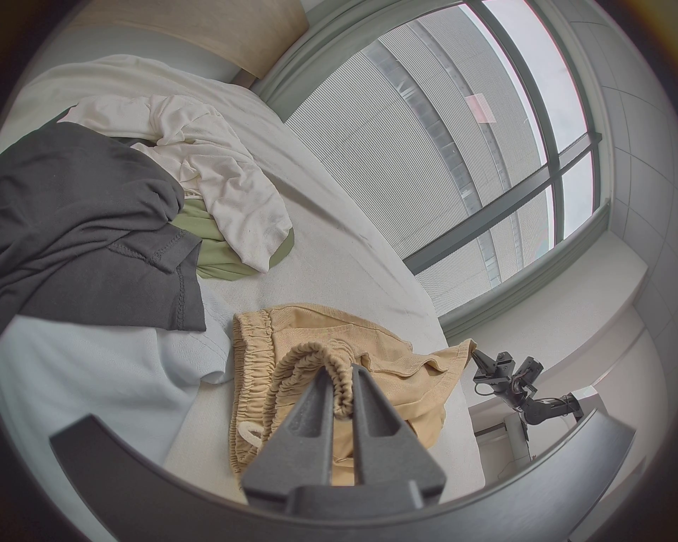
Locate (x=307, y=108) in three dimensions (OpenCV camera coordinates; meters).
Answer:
(-0.176, -0.924, 0.809)

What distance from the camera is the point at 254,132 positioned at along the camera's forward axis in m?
0.399

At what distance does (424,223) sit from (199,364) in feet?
4.740

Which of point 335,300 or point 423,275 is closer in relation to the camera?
point 335,300

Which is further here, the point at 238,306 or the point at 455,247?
the point at 455,247

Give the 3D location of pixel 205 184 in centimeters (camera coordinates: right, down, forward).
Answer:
(-15.4, -10.1, 16.9)

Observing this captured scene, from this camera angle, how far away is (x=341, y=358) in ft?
0.236

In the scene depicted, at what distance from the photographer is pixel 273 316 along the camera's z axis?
0.544 feet

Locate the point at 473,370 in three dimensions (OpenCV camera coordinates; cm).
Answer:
(134.7, 99.1, 144.2)

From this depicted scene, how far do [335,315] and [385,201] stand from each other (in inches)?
43.12

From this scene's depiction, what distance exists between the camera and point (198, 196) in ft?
0.531

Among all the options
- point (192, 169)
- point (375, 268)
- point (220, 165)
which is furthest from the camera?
point (375, 268)

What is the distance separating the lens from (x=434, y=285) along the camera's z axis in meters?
1.491

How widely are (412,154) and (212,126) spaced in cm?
116.0

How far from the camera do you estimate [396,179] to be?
1074 millimetres

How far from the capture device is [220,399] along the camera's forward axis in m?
0.111

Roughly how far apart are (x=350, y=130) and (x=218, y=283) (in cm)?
112.2

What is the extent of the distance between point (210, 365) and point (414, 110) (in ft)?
4.439

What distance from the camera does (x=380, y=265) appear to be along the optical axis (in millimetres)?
653

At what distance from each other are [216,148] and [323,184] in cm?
51.4

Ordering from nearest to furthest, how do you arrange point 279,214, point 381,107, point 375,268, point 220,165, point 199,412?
point 199,412
point 220,165
point 279,214
point 375,268
point 381,107

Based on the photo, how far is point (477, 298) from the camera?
4.861 feet
